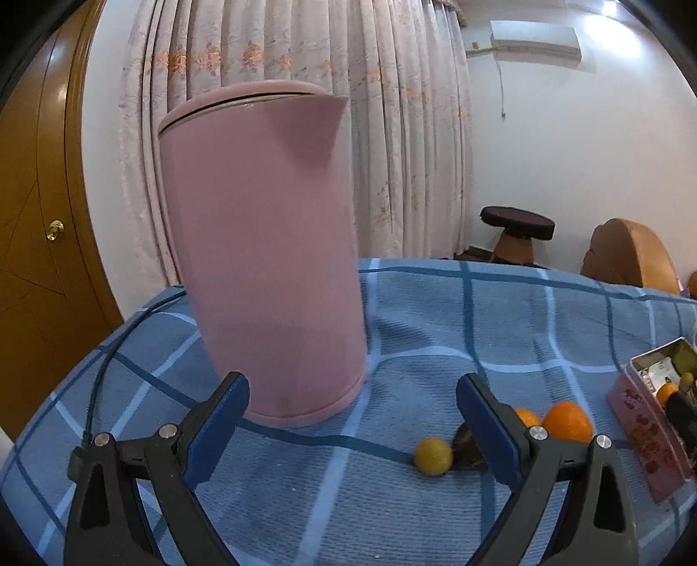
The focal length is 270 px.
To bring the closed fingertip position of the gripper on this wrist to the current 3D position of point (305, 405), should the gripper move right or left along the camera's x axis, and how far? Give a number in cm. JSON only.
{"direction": "left", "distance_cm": 3.3}

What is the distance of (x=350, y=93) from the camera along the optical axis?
96.0cm

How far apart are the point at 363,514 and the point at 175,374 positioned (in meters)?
0.22

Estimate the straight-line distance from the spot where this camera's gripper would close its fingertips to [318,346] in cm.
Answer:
4.5

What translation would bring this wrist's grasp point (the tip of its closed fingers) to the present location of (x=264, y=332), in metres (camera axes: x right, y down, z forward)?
(-0.051, -0.016, 0.020)

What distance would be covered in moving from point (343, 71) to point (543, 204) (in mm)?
2006

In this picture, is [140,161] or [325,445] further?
[140,161]

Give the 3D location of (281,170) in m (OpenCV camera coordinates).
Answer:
(-0.033, -0.062, 0.115)

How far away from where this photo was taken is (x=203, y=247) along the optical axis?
0.410ft

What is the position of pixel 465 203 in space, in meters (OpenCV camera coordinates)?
(1.012, -0.862, 2.118)

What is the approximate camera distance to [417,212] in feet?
5.23

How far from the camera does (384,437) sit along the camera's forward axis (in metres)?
0.17

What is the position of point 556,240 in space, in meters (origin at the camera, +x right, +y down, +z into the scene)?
(1.878, -0.540, 1.871)

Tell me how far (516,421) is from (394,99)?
1.48 m

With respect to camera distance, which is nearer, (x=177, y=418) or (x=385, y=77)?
(x=177, y=418)

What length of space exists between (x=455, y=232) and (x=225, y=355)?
2.30m

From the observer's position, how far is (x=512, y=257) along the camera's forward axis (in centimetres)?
176.4

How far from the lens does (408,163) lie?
1377 mm

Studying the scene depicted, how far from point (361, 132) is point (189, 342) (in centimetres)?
118.4

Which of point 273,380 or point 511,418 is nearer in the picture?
point 511,418

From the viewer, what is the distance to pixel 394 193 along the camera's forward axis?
4.365 ft

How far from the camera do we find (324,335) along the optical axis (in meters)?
0.17

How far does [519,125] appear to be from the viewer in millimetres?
1625

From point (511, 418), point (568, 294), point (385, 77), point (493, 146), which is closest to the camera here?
point (511, 418)

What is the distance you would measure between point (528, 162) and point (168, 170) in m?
2.60

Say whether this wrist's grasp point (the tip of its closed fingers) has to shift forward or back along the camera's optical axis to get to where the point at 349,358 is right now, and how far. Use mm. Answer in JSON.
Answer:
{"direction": "forward", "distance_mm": 67}

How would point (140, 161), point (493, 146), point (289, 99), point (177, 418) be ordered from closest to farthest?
point (289, 99) < point (177, 418) < point (140, 161) < point (493, 146)
